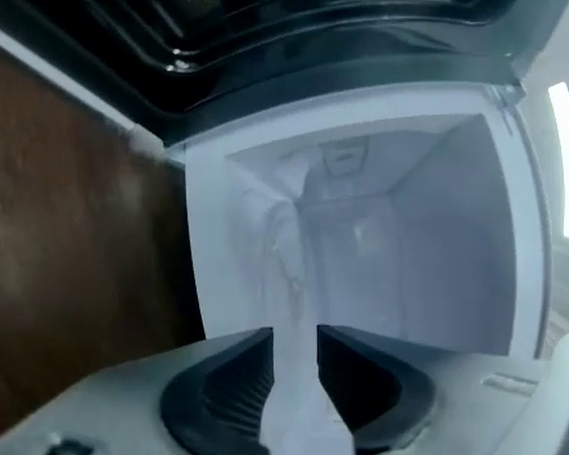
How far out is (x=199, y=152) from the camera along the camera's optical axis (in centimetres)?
12.9

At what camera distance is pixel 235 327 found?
11.9 centimetres

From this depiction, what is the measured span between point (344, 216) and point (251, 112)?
249mm

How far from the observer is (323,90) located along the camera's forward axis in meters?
0.095

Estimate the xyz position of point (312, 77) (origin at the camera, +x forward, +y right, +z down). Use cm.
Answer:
(9.1, 1.5, -8.2)

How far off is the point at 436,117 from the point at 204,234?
17.0cm

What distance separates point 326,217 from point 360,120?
8.85 inches

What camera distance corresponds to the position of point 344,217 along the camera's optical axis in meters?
0.318

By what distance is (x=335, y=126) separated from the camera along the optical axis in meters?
0.108

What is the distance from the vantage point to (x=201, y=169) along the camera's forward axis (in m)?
0.130

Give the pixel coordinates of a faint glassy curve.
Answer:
[289,253]

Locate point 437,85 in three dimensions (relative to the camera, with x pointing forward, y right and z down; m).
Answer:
(0.080, 0.087, -0.083)

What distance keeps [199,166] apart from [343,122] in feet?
0.329

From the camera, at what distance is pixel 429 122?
4.00 inches

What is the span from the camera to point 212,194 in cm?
12.7
